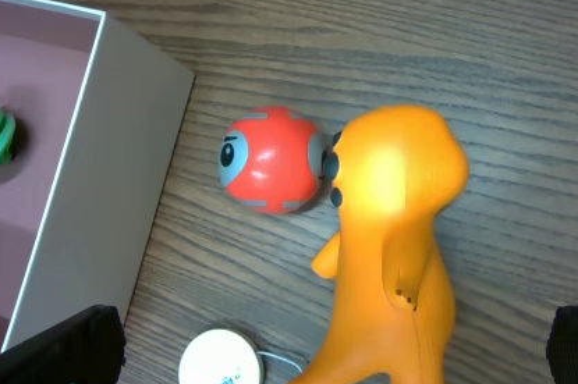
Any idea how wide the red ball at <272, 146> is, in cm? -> 5.4cm
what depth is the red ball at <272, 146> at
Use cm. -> 22.6cm
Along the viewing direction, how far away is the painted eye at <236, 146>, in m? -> 0.228m
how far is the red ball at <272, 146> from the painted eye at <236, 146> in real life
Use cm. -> 1.9cm
